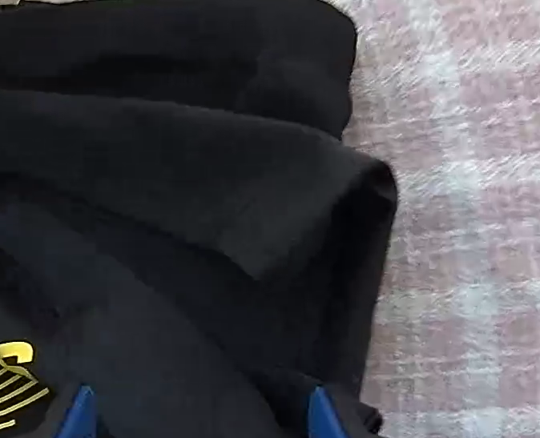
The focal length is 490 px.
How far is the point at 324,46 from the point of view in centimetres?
19.0

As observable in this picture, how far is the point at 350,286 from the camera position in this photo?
0.180m

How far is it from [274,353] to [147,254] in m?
0.069

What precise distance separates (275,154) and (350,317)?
66 millimetres

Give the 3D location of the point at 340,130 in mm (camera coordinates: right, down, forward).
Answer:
(28, -35, 192)

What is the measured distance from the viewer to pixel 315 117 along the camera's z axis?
18.5cm

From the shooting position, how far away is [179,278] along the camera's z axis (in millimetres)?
202

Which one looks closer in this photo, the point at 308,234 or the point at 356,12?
the point at 308,234

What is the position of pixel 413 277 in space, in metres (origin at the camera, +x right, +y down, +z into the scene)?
(0.056, 0.022, 0.185)

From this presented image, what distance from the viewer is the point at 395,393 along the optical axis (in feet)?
0.595

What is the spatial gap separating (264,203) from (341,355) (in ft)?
0.208

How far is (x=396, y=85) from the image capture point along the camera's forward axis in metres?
0.197

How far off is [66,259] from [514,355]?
0.193 meters

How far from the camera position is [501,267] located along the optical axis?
6.76 inches

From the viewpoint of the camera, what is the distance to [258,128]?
0.178m

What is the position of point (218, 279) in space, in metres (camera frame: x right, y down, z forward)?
(-0.021, 0.024, 0.197)

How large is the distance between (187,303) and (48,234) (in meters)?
0.079

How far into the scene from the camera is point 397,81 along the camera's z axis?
0.645 ft

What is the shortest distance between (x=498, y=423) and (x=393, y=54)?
0.154 metres

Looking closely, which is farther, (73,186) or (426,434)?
(73,186)
